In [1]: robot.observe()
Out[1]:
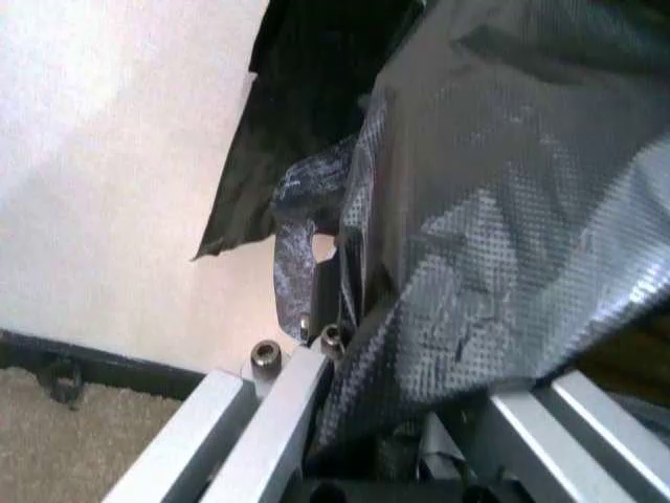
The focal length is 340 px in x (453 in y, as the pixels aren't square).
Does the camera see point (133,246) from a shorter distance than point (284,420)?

no

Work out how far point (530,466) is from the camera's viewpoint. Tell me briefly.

That's 0.063 meters.

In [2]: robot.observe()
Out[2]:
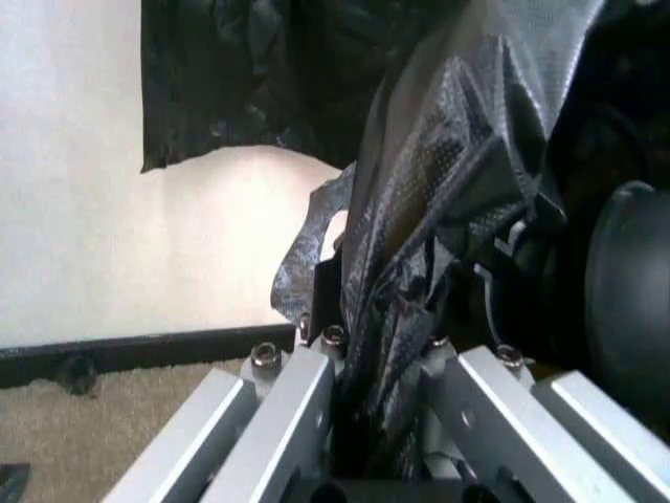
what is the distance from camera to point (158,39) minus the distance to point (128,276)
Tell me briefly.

About -0.182 meters.

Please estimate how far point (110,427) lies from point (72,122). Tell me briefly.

Approximately 0.310 meters.

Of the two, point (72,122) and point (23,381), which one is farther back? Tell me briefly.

Point (23,381) is more distant.

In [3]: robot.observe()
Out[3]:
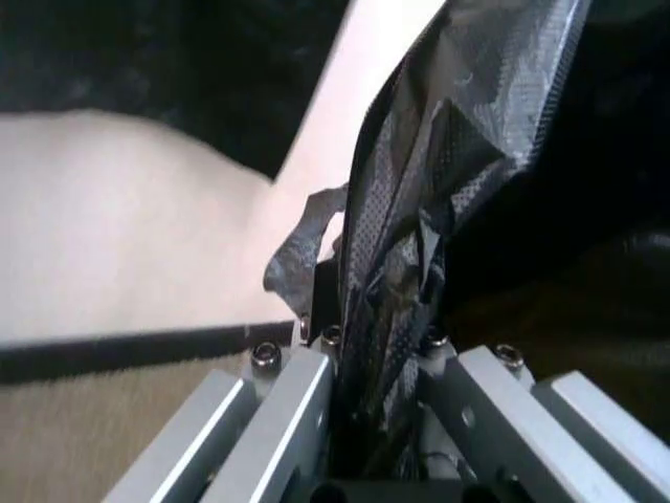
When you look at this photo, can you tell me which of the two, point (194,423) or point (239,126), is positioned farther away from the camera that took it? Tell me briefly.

I'd go with point (239,126).

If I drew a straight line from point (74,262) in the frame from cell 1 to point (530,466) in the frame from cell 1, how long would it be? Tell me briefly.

That's roughly 0.438 meters.

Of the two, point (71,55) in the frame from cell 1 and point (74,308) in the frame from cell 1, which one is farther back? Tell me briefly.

That's point (74,308) in the frame from cell 1.

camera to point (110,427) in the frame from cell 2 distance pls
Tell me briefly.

0.471 meters.

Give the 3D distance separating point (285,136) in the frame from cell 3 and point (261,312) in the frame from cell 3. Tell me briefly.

Approximately 0.299 meters.

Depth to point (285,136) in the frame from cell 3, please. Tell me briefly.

Somewhere near 0.422 meters.

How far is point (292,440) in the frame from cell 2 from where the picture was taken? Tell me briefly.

Looks like 0.066 meters.

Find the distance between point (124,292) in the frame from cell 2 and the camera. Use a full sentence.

The camera is 0.474 meters from point (124,292) in the frame from cell 2.

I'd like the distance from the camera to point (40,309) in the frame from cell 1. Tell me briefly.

Close to 0.392 meters.

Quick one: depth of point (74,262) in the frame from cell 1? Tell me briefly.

Roughly 0.365 meters.

